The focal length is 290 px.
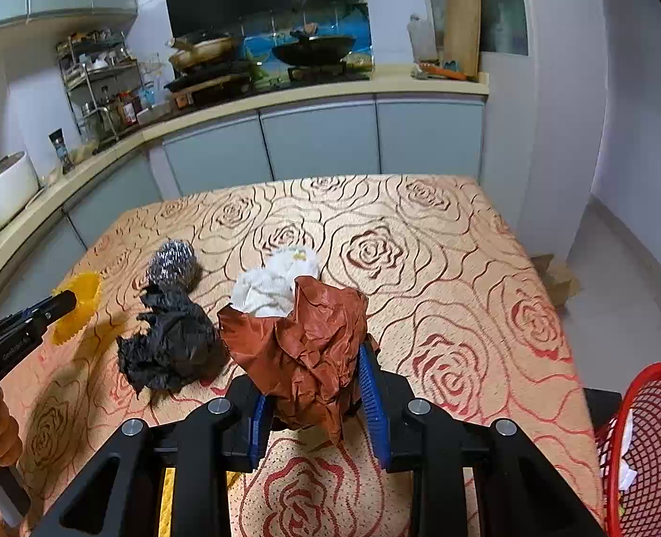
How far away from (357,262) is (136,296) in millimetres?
247

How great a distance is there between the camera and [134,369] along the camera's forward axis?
6.47 inches

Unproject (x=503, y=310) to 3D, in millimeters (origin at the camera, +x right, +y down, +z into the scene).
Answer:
(141, 33, 208)

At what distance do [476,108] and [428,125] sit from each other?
19.2 cm

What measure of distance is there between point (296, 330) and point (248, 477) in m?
0.112

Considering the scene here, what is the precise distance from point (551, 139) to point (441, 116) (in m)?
0.364

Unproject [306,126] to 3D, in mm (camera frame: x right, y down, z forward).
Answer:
(-73, -444, 832)

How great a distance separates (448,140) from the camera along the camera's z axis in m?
0.855

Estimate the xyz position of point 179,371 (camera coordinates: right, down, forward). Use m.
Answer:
(-0.108, 0.073, 0.180)

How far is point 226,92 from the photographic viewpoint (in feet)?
2.990

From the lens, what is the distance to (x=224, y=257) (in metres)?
0.306

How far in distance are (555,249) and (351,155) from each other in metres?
0.796

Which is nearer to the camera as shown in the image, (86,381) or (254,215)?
(86,381)

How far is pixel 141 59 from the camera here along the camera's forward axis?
95.9 cm

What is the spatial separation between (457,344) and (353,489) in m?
0.122

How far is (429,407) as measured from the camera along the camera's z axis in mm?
74

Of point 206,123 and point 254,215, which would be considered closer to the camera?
point 254,215

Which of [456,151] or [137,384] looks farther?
[456,151]

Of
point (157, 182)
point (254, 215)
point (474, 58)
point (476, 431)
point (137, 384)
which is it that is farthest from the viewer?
point (157, 182)

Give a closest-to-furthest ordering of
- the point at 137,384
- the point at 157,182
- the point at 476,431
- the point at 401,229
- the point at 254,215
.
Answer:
1. the point at 476,431
2. the point at 137,384
3. the point at 401,229
4. the point at 254,215
5. the point at 157,182

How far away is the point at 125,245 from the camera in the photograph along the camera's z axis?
375 mm

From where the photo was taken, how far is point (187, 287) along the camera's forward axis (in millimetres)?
270

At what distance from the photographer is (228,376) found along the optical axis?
0.193m
